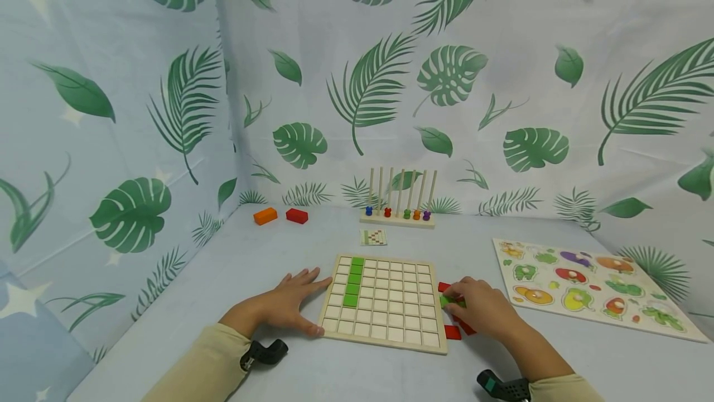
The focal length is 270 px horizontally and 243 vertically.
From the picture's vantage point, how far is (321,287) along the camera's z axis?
1.766ft

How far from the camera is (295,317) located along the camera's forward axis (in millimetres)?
450

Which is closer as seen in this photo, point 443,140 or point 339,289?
point 339,289

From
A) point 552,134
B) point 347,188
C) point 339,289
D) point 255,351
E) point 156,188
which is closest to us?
point 255,351

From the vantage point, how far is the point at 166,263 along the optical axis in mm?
549

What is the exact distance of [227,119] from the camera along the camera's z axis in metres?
0.62

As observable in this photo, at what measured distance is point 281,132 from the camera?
2.295 feet

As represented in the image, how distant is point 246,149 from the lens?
759mm

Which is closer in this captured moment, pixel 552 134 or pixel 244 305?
pixel 244 305

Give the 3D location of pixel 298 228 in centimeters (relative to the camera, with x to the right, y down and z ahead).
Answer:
(-13.3, 8.3, 75.6)

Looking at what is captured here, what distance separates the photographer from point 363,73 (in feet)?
1.99

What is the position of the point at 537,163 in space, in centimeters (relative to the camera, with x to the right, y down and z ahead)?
(47.9, -10.4, 67.5)

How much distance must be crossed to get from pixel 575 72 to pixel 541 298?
50.3 centimetres

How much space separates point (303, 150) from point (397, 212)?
32.4cm

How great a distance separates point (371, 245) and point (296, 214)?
0.24 metres

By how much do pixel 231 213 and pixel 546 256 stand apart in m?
0.85

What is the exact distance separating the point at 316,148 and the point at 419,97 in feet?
0.95

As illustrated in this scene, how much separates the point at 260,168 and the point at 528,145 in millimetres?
706

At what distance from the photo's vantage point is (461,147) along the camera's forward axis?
2.209ft

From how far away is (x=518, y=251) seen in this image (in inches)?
25.77

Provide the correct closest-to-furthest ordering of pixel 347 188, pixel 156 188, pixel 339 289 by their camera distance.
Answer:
pixel 156 188 → pixel 339 289 → pixel 347 188

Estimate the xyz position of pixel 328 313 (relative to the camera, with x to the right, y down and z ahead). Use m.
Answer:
(-0.032, 0.232, 0.504)

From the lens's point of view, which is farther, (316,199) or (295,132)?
(316,199)
